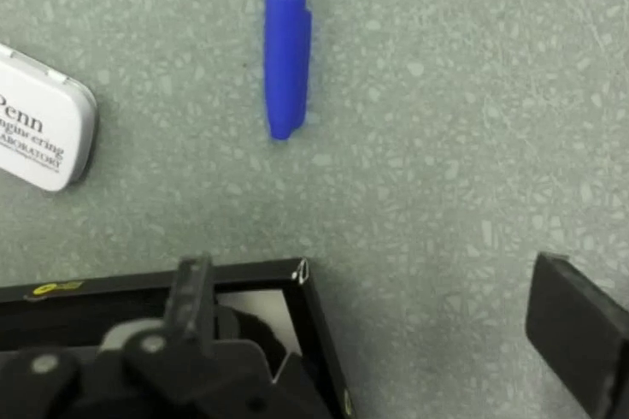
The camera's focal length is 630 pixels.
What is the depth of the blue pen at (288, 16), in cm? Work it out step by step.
Actual size ≈ 1.5 cm
Edges: (265, 16), (311, 17)
Apparent size = √((311 - 265)² + (17 - 16)²) = 46 px
Depth = focal length · actual size / apparent size = 630 · 1.5 / 46 = 20.5 cm
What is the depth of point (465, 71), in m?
0.203
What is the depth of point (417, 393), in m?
0.279
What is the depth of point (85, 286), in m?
0.291
